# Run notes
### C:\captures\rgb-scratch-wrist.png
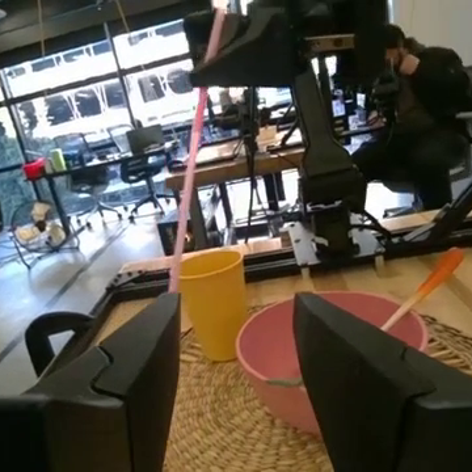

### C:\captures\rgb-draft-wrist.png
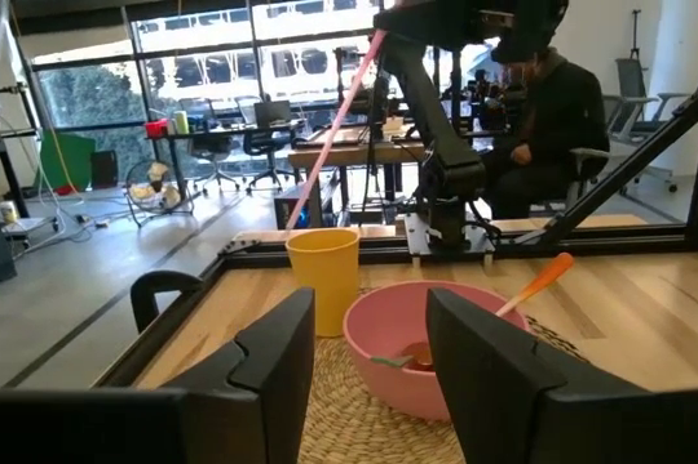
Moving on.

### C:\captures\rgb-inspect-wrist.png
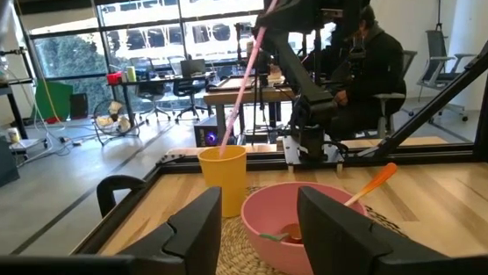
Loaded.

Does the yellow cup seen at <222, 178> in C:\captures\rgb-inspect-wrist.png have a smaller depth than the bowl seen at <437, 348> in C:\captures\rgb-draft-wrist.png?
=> no
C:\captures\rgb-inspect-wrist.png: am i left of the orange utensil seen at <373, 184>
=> yes
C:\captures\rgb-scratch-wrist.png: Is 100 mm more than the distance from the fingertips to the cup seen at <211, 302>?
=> no
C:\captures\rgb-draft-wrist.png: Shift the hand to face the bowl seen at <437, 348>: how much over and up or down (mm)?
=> right 14 mm; down 2 mm
